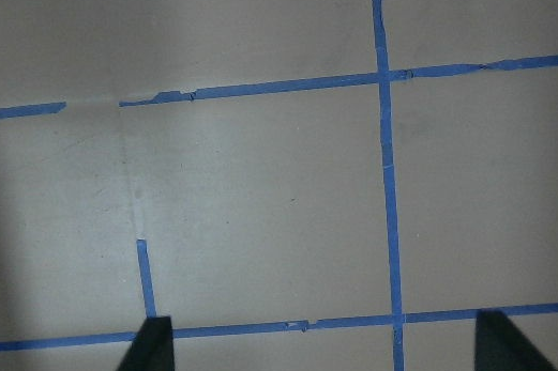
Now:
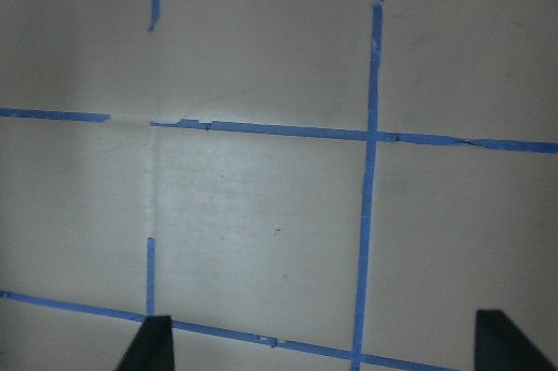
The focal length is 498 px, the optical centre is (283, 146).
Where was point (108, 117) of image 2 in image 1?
[64, 105]
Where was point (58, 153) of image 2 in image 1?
[3, 160]
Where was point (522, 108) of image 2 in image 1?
[534, 22]
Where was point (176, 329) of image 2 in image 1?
[190, 337]
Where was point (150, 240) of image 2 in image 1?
[140, 242]
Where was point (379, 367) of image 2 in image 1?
[424, 324]
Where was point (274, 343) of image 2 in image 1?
[305, 326]
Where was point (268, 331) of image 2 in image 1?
[296, 315]
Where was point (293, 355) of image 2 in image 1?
[329, 334]
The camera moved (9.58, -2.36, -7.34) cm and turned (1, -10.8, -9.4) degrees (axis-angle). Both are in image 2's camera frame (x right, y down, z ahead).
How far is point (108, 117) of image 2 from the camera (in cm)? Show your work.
Match in image 1: (64, 105)
Lens distortion: small
With the camera's turn undone = (64, 105) rotated by (-1, 10.8, 9.4) degrees = (177, 90)
Parallax in x = 177 - 108 = 69 px
Pixels from centre = 177 - 283 = -106 px
Depth = (focal length * move right - pixels from centre * move ahead) / parallax = (498 * 9.58 - (-106) * (-7.34)) / 69 = (4770.84 - 778.04) / 69 = 3992.8 / 69 = 57.9 cm
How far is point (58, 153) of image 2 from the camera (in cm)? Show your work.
Match in image 1: (3, 160)
Lens distortion: small
With the camera's turn undone = (3, 160) rotated by (-1, 10.8, 9.4) degrees = (116, 132)
Parallax in x = 116 - 58 = 58 px
Pixels from centre = 116 - 283 = -167 px
Depth = (focal length * move right - pixels from centre * move ahead) / parallax = (498 * 9.58 - (-167) * (-7.34)) / 58 = (4770.84 - 1225.78) / 58 = 3545.06 / 58 = 61.1 cm
